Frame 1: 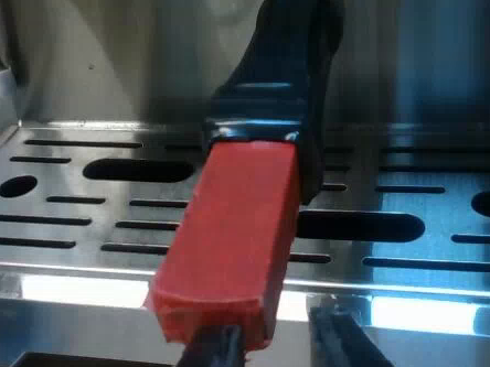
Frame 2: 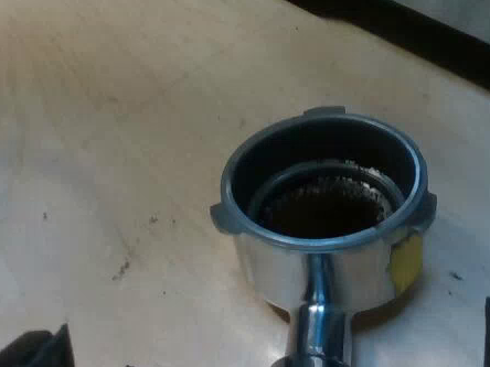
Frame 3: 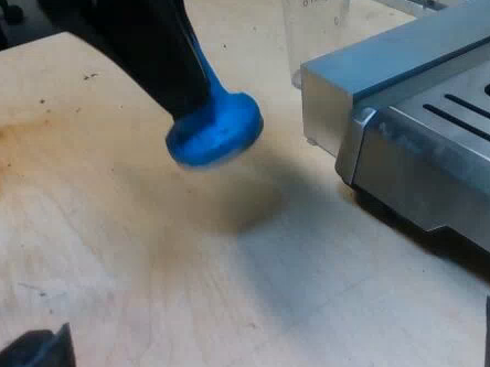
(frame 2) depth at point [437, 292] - 209mm
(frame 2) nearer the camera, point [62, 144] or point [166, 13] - point [62, 144]
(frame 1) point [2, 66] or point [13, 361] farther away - point [2, 66]
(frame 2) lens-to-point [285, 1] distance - 330mm
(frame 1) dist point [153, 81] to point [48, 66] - 57mm
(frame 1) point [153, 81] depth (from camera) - 359mm
